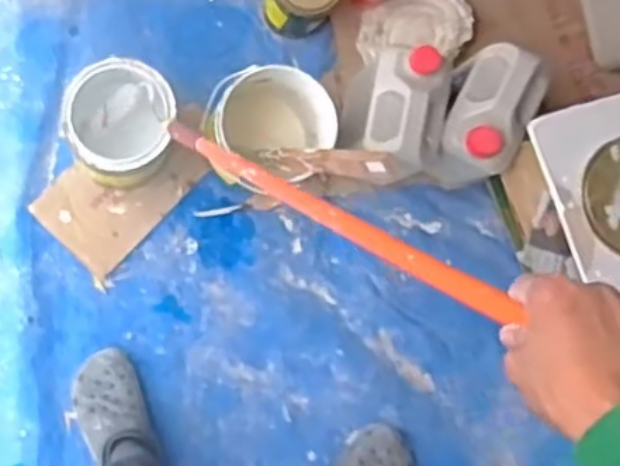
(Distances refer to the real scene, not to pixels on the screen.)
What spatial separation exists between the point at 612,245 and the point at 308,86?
1.499 ft

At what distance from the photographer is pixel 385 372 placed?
145.5cm

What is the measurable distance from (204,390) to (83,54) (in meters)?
0.599

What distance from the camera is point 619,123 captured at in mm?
1164

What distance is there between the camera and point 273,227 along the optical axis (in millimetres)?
1439

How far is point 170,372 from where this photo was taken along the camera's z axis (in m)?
1.376

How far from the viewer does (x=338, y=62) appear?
4.869 ft

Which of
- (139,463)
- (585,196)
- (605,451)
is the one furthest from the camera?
(139,463)

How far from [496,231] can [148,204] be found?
1.893ft

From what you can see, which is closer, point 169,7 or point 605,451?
point 605,451

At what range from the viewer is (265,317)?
4.632ft

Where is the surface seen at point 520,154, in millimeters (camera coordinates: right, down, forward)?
(291, -121, 1309)

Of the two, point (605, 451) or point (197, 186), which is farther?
point (197, 186)

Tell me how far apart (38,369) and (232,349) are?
0.316 meters

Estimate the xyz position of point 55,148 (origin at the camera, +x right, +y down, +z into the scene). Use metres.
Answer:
(-0.435, -0.141, 1.363)

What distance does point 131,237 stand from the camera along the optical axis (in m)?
1.368

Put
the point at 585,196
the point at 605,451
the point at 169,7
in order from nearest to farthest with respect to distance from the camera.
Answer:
the point at 605,451 < the point at 585,196 < the point at 169,7

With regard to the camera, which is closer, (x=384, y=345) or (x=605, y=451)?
(x=605, y=451)

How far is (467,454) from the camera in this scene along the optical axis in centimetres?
148.5

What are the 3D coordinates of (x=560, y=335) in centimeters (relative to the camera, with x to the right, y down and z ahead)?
(13.3, 5.4, 52.5)

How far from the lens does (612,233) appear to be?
45.41 inches

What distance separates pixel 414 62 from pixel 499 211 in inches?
13.37

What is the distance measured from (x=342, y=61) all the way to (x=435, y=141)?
283mm
